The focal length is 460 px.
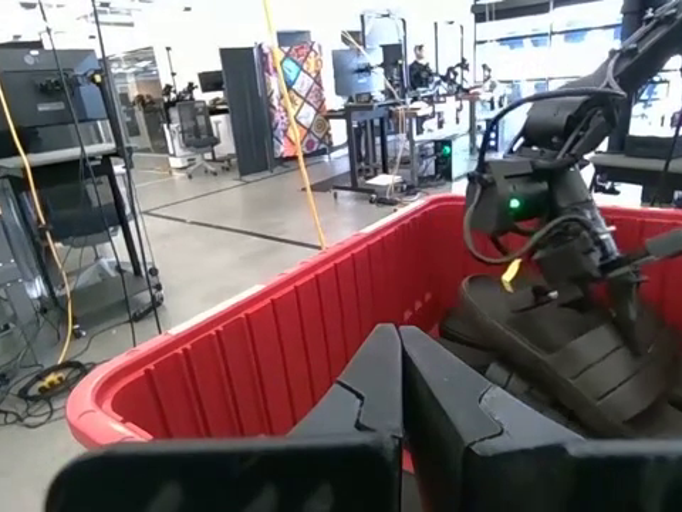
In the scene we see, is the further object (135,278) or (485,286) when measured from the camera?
(135,278)

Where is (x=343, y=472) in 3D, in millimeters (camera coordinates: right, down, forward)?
(0, 17, 35)

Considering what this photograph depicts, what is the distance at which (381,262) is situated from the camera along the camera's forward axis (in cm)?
51.3

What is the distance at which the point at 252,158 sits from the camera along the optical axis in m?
5.86

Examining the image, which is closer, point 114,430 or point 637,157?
point 114,430

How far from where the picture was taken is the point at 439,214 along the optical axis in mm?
624

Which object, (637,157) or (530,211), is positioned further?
(637,157)

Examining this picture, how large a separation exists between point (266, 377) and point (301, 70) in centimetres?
585.3

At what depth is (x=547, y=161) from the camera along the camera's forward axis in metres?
0.45

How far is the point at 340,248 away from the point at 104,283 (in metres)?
2.89

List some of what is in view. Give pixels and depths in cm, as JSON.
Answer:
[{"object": "slide", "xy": [580, 349], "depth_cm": 43.7}]

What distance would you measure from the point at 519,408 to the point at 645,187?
1.25 metres

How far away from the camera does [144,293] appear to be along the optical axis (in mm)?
2917

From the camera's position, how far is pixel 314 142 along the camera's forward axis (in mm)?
6000

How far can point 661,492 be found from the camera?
0.04m

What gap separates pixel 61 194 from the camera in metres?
2.33

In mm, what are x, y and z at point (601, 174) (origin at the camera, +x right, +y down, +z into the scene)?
(667, -209, 1151)

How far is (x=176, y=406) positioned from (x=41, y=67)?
7.355ft
